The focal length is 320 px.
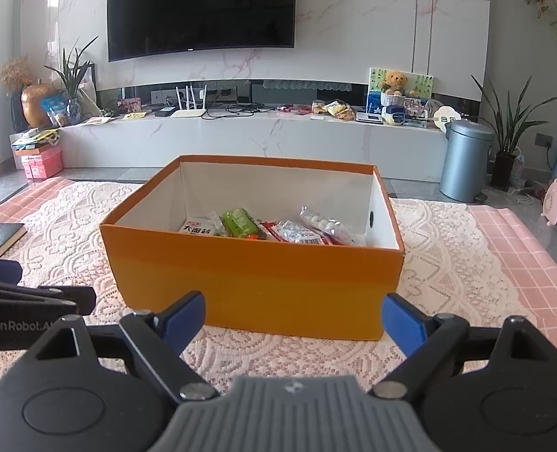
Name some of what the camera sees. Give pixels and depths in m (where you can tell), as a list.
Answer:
- pink checked cover (532, 257): 0.427 m
- green packet (238, 222): 0.445 m
- white packet (197, 227)

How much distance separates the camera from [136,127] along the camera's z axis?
1773 mm

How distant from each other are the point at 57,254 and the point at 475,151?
167.6 cm

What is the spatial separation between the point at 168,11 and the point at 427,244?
1.898 m

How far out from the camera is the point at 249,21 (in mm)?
1550

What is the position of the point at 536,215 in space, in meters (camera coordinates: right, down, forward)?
(1.400, -0.049, 1.385)

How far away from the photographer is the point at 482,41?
1473 mm

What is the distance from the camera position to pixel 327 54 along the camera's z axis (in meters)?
1.684

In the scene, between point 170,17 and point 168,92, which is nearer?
point 170,17

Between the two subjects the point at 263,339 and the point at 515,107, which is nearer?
the point at 263,339

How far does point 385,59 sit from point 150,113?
4.749 feet

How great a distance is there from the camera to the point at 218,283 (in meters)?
0.301

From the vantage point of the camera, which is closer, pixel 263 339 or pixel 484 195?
pixel 263 339

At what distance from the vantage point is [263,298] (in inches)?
11.91

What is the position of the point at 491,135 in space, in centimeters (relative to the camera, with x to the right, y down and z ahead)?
(105.7, -44.8, 133.9)

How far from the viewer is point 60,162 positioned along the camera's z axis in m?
1.905

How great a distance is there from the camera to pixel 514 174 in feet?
5.433

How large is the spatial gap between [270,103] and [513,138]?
4.964 feet
